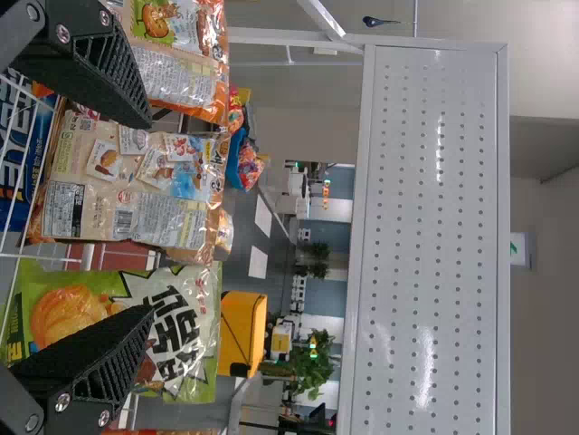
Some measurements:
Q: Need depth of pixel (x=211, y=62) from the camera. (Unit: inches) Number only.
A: 18.1
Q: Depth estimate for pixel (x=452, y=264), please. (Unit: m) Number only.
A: 0.424
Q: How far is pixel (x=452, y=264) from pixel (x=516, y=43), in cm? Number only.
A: 187.5
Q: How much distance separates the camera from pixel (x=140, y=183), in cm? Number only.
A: 40.6
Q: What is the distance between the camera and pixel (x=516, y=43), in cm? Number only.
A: 176.9
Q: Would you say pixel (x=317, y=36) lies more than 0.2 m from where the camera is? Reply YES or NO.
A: YES
